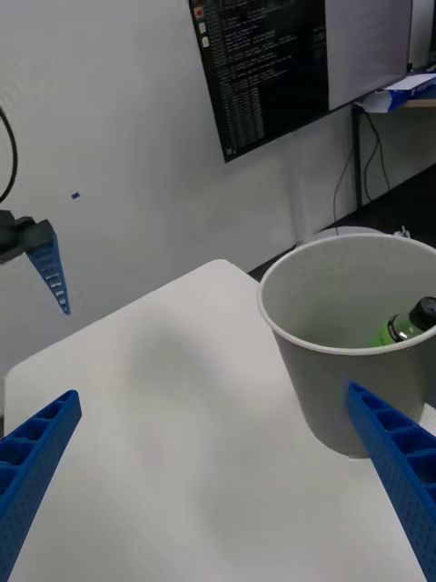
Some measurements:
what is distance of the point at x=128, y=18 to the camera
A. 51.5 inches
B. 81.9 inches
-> A.
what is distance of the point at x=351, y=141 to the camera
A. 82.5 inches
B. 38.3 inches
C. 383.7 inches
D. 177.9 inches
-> A.
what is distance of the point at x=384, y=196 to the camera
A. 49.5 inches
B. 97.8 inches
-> B.
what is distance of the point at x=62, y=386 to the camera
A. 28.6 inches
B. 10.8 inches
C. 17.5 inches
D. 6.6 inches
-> A.
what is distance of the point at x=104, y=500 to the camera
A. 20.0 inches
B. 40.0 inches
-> A.
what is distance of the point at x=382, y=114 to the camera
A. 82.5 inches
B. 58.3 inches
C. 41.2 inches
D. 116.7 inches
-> A.
